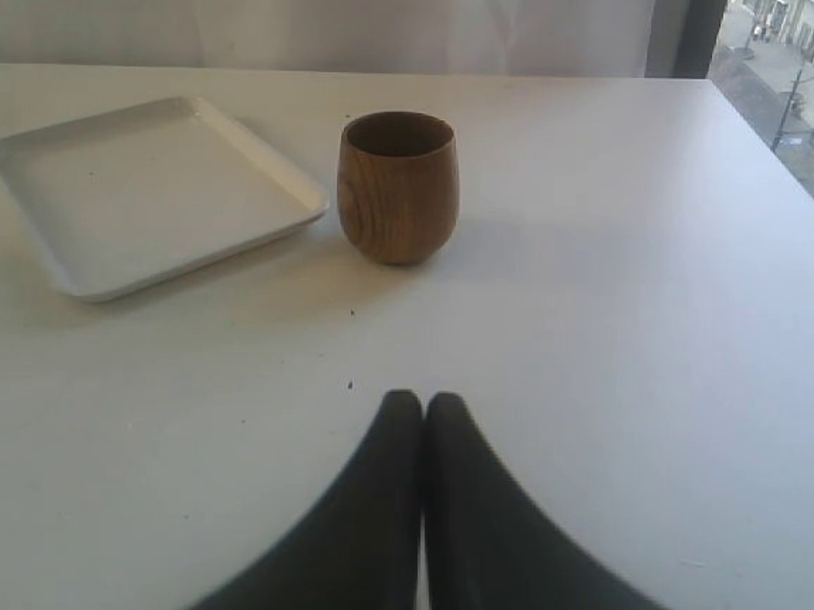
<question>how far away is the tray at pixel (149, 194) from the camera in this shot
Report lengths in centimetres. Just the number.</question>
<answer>52.4</answer>
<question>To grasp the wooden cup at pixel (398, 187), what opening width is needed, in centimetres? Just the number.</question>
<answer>7.7</answer>
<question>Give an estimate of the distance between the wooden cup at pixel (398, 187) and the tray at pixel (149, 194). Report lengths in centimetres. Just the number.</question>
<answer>21.6</answer>
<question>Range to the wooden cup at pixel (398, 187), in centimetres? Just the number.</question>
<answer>41.9</answer>
